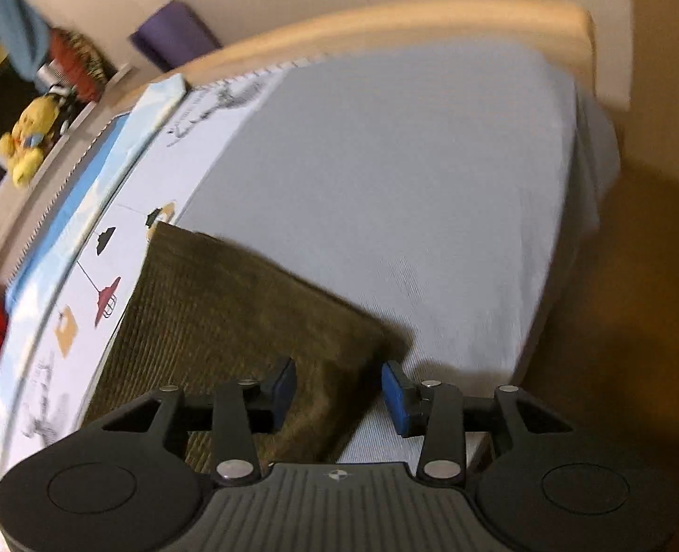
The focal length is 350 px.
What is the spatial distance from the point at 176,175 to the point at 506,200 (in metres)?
0.438

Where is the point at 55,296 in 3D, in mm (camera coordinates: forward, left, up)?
(551, 589, -38)

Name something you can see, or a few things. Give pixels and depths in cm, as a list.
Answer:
- bed [414,204]: 22.4 cm

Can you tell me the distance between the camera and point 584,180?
0.198 metres

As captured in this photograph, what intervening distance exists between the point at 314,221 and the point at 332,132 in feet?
0.332

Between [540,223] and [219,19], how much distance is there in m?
1.217

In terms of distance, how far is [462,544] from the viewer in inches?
1.47

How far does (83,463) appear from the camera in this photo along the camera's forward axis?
4.7 centimetres

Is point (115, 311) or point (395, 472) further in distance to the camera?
point (115, 311)

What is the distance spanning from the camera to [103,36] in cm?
86.4

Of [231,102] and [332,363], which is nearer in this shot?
[332,363]

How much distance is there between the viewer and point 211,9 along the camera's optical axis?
2.807ft

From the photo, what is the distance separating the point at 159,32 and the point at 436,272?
124.3cm

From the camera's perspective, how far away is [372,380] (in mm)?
177

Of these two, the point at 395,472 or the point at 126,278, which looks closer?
the point at 395,472

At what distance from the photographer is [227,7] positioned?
2.709 ft

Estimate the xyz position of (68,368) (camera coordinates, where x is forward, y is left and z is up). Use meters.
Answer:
(0.395, 0.405, -0.135)

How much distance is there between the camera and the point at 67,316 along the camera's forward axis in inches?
18.50
